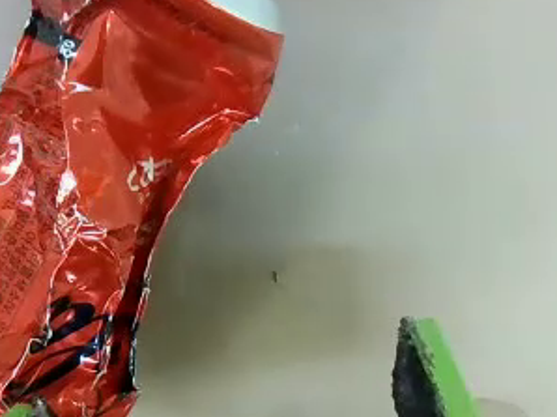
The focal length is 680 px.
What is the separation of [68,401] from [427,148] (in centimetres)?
11.5

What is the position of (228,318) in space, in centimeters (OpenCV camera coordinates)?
(-1.3, 3.1, 18.5)

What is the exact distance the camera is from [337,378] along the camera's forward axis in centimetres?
19.7

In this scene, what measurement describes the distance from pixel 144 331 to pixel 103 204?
61 millimetres

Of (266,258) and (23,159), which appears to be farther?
(266,258)

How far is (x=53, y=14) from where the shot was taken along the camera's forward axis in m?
0.124

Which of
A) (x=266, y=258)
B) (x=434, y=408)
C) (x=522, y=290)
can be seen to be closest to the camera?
(x=434, y=408)

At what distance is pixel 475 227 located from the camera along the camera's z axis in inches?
7.68

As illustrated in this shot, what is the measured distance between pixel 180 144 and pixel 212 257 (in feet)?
0.167

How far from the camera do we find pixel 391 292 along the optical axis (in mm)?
194

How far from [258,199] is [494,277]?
0.079 meters

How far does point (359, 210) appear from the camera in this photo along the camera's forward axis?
0.608 ft

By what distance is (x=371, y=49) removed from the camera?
0.175 meters

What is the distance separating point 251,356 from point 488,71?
0.105 m

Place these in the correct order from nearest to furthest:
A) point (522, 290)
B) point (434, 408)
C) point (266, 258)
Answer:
point (434, 408) → point (266, 258) → point (522, 290)

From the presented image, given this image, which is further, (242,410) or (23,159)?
(242,410)

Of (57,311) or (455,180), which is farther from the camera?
(455,180)

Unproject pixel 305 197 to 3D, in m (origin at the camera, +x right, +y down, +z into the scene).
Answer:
(0.007, -0.003, 0.181)

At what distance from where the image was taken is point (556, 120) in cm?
19.3

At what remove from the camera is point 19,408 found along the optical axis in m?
0.110

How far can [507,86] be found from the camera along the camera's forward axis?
187mm

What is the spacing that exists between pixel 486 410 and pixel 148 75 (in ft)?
0.289

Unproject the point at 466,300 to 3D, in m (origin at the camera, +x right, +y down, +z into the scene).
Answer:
(0.058, 0.028, 0.201)
